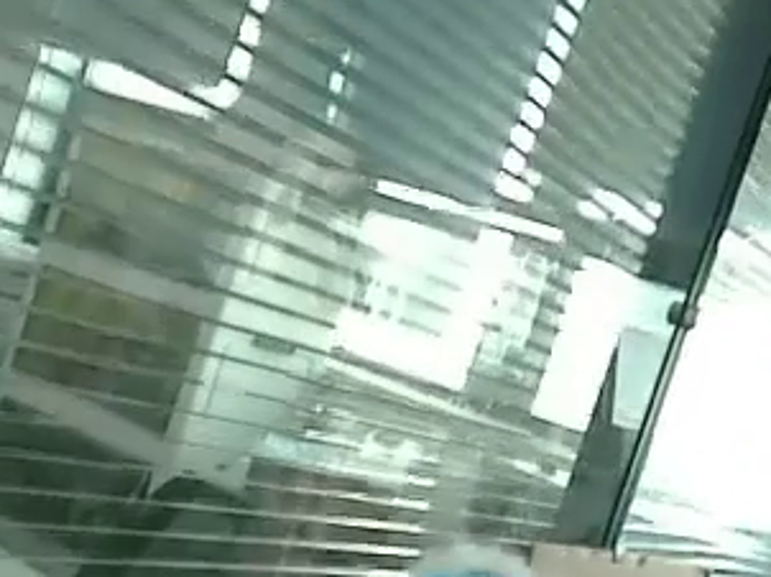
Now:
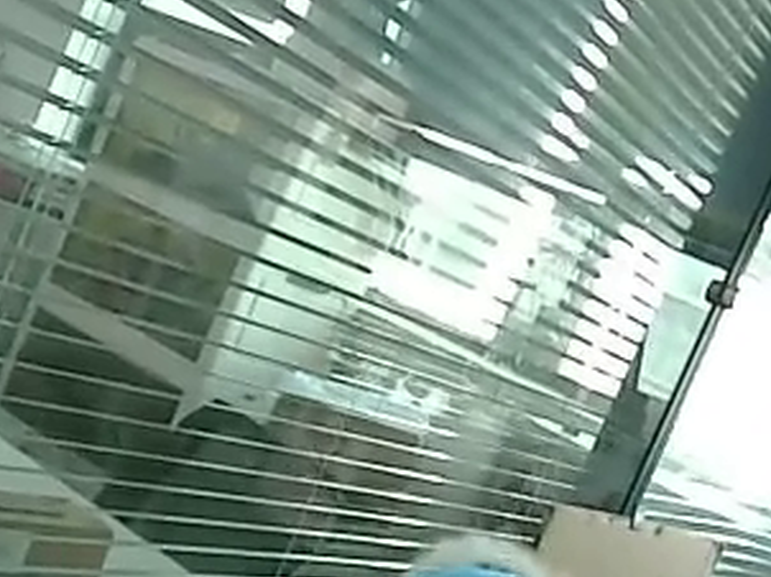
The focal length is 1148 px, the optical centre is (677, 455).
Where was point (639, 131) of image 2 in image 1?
[589, 162]
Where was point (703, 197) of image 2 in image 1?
[656, 222]
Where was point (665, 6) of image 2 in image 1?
[603, 36]
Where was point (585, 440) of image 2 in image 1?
[560, 477]
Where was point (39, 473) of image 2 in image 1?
[6, 560]
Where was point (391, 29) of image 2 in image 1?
[335, 81]
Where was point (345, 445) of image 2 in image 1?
[322, 504]
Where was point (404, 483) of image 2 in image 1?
[383, 537]
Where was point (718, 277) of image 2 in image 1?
[678, 298]
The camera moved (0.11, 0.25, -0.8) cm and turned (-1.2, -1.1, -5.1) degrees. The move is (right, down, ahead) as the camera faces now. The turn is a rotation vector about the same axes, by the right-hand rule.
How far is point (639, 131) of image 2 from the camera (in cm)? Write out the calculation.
In image 1: (589, 162)
Lens distortion: small
With the camera's turn undone = (589, 162) rotated by (1.2, 1.1, 5.1) degrees = (638, 131)
Shift in x = 638 - 639 = -1 px, too small to triangulate
Depth ≈ 108.5 cm
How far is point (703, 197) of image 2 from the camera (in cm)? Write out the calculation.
In image 1: (656, 222)
Lens distortion: small
With the camera's turn undone = (656, 222) rotated by (1.2, 1.1, 5.1) degrees = (700, 197)
Shift in x = 700 - 703 = -3 px, too small to triangulate
Depth ≈ 120.5 cm
